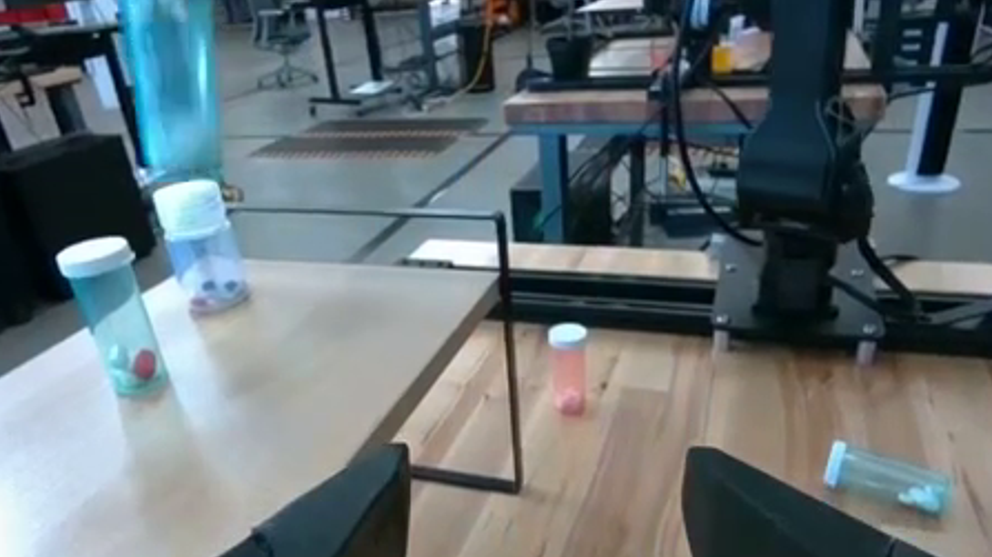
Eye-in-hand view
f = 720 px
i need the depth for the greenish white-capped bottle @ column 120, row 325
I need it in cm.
29.0 cm
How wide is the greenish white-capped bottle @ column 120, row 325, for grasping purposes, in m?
0.023 m
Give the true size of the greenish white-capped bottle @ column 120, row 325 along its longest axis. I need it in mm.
67 mm
